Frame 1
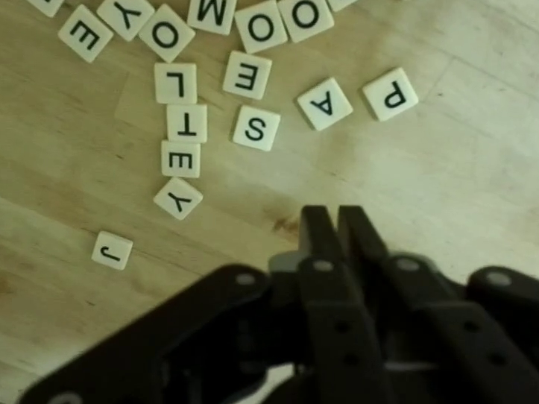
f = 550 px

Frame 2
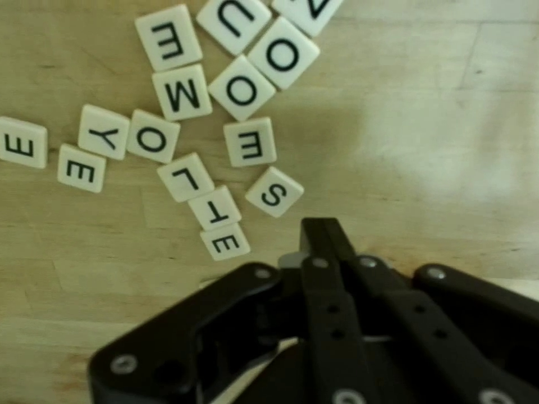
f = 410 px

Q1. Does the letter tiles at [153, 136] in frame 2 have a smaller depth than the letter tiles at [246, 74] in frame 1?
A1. yes

